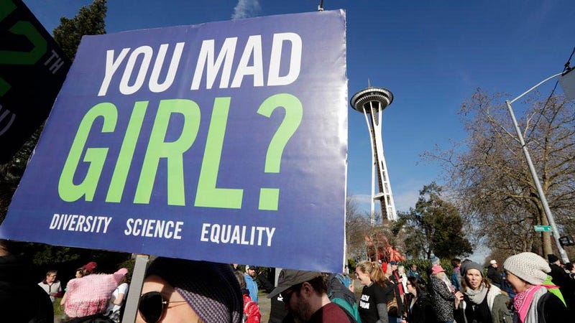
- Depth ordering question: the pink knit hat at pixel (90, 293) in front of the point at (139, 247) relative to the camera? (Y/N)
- N.
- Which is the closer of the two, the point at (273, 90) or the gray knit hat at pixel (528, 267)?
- The point at (273, 90).
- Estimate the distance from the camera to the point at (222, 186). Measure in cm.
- 102.6 cm.
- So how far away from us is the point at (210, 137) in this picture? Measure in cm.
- 106.8 cm.
